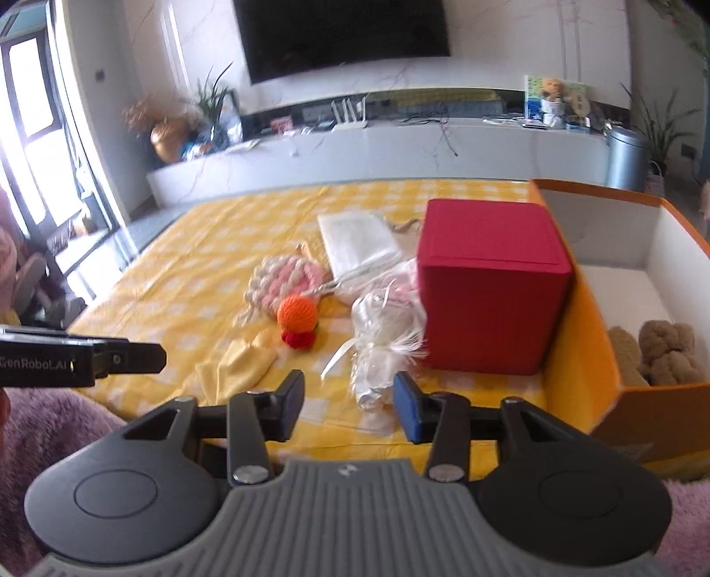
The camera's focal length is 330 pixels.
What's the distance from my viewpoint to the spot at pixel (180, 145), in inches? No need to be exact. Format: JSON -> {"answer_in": 79}
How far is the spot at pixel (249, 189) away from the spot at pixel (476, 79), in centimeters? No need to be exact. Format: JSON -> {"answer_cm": 157}
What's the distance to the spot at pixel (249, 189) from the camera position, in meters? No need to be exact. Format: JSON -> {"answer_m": 2.04}
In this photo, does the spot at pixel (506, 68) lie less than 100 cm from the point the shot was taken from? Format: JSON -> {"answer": false}
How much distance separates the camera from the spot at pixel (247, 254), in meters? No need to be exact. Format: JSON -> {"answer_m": 0.53}
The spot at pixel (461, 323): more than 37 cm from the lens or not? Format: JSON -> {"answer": false}
